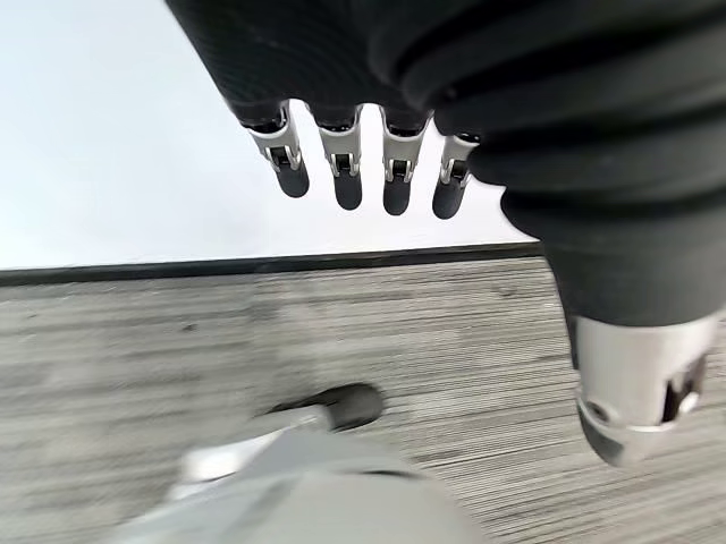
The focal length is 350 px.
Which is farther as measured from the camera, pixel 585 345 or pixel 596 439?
pixel 596 439

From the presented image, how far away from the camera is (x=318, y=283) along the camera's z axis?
0.579 metres

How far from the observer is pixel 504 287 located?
25.08 inches

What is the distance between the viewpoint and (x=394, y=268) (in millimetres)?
606

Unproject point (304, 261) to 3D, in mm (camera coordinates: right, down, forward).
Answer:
(-108, -51, 578)

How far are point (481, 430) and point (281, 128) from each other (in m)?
0.584

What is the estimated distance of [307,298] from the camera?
1.876ft

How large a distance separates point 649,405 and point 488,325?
0.536m

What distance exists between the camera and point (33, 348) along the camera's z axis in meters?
0.495

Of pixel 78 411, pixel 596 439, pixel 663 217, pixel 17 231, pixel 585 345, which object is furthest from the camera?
pixel 78 411

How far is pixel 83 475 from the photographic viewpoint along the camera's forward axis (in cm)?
48.1

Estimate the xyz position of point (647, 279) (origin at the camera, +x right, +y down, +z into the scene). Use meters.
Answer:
(0.047, -0.002, 0.060)

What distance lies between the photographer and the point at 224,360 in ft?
1.755

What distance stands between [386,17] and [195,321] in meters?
0.561

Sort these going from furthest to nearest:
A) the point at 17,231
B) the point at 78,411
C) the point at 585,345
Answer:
1. the point at 78,411
2. the point at 17,231
3. the point at 585,345

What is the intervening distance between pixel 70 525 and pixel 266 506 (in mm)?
524

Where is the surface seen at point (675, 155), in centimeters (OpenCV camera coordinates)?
(4.1, -1.9, 4.8)

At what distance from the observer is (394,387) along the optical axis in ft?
1.879

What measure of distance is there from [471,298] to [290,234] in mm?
332

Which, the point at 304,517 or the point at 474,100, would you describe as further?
the point at 304,517

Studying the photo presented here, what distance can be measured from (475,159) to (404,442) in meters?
0.557

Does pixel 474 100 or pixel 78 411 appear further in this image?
pixel 78 411

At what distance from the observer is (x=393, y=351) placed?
0.582 m
